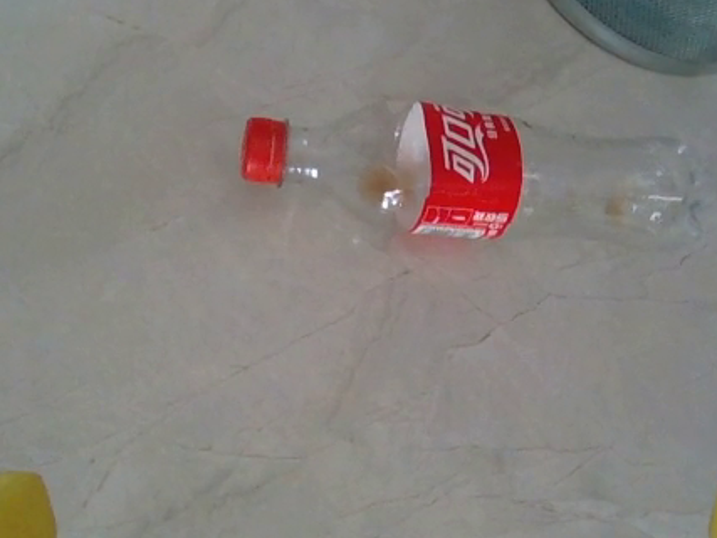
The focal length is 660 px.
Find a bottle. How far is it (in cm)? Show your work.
Pixel: (432, 170)
Edge pixels: (466, 238), (475, 114)
Size in the image = sqrt((475 - 466)^2 + (238 - 114)^2) = 124 px
Real size: about 6.0 cm
Depth = focal length * real size / size in the image = 660 * 6.0 / 124 = 31.9 cm
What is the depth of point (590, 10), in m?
0.401
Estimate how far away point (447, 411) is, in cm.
33.2
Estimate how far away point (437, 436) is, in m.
0.327
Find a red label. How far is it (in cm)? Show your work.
Pixel: (474, 147)
Edge pixels: (465, 236), (474, 113)
Size in the image = sqrt((474 - 465)^2 + (236 - 113)^2) = 123 px
Real size: about 5.9 cm
Depth = focal length * real size / size in the image = 660 * 5.9 / 123 = 31.7 cm
